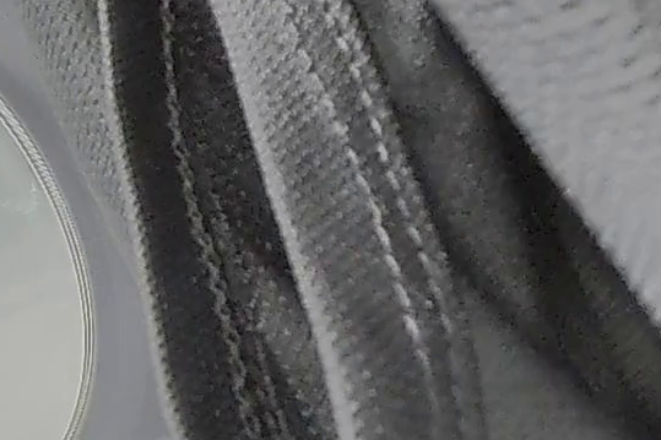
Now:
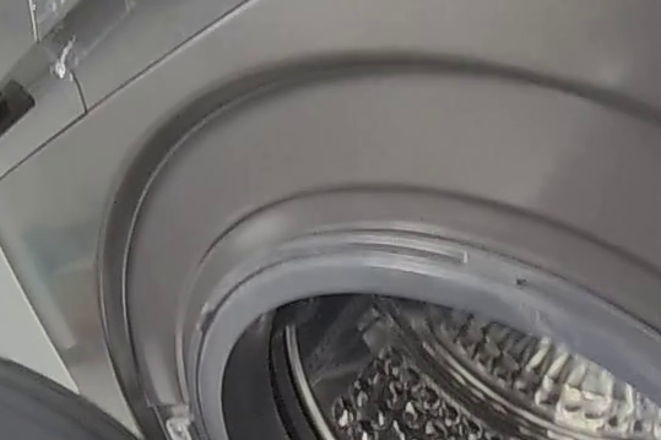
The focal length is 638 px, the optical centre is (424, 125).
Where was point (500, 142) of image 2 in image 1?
out of view
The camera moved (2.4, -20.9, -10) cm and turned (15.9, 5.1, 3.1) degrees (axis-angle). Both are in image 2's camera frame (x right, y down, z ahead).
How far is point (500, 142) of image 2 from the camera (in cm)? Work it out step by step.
In image 1: out of view, so can't triangulate
Depth ≈ 19.8 cm
